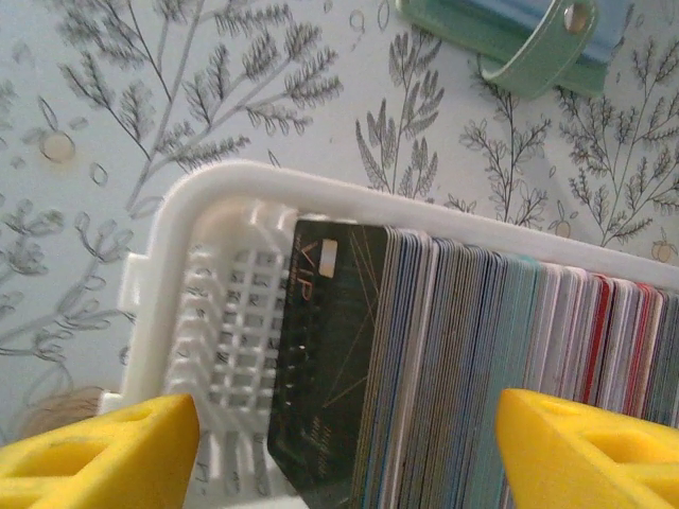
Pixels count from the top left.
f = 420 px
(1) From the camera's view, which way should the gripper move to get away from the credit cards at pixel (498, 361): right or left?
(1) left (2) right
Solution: 1
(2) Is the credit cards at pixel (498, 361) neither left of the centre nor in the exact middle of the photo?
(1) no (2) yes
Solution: 2
